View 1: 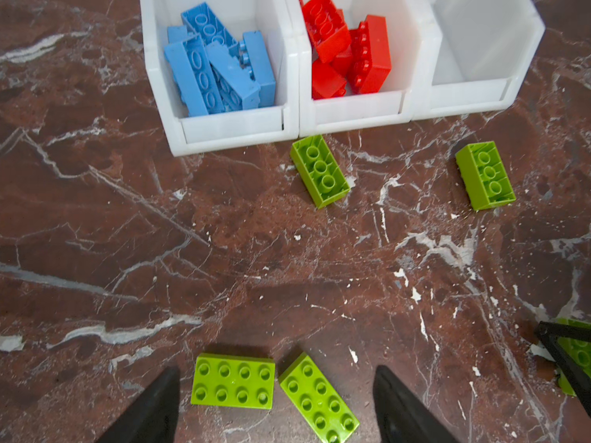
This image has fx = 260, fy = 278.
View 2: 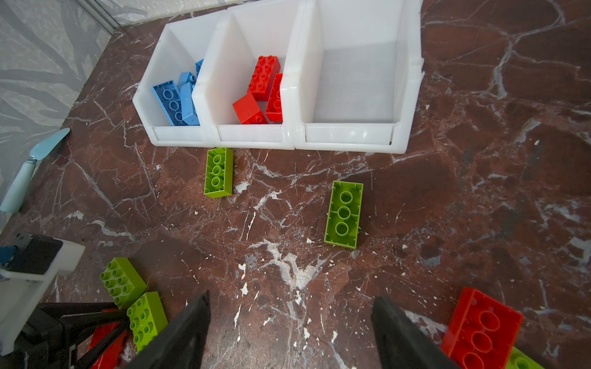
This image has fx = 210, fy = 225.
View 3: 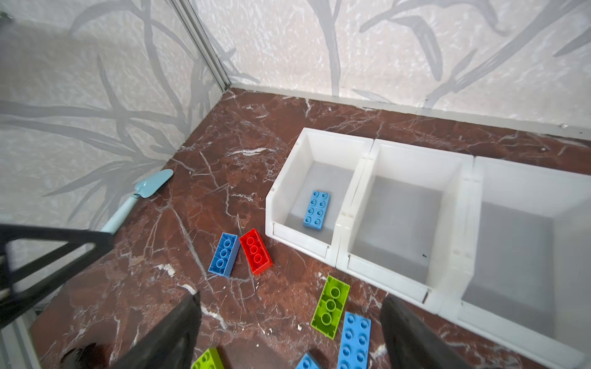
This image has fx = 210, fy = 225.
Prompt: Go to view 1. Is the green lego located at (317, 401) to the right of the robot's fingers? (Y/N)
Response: Y

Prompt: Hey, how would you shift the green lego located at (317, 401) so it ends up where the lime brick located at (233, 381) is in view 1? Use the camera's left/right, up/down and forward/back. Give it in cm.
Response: Left by 6.6 cm, up by 1.6 cm and back by 0.2 cm

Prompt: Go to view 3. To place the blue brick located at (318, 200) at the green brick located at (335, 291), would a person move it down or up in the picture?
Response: Down

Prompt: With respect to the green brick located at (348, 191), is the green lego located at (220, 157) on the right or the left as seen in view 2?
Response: Left

